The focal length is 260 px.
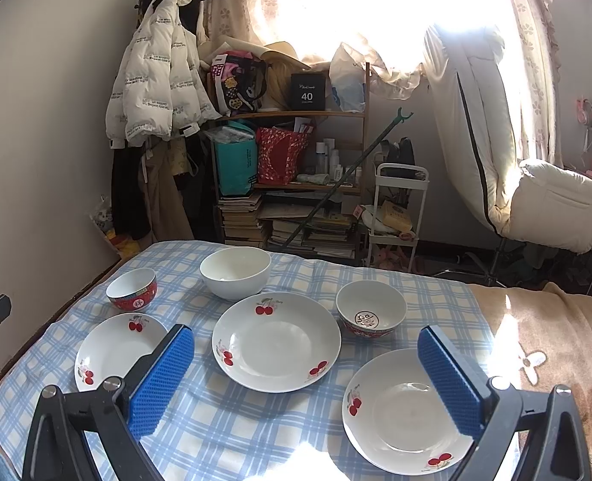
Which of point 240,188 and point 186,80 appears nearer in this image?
point 186,80

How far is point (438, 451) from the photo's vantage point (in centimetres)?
20.1

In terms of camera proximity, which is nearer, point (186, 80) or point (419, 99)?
point (186, 80)

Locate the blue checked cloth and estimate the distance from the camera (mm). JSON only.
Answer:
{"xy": [238, 430], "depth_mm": 257}

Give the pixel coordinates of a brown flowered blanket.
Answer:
[564,351]

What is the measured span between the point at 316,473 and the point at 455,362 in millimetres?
254

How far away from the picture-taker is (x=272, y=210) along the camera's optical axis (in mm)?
1242

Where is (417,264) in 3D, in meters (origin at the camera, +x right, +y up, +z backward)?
(0.636, -0.123, -1.279)

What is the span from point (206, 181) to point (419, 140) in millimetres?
1076

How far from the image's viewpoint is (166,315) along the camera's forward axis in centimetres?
41.9

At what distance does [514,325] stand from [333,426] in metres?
0.392

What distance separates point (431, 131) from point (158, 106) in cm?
117.4

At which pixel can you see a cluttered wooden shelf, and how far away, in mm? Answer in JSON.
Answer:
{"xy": [314, 187], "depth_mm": 1122}

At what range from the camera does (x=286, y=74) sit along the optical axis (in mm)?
967

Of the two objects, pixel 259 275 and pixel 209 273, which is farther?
pixel 209 273

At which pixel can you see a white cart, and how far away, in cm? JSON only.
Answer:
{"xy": [396, 210], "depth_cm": 99.3}

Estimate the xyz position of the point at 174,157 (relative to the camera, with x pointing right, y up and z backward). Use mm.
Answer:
(-574, 391, -1111)

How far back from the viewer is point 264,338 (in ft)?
1.282

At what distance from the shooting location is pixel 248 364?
0.347 metres

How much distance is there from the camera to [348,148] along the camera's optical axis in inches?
48.14

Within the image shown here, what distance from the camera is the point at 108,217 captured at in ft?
3.399

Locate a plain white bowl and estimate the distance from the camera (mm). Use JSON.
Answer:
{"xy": [235, 271], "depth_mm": 537}
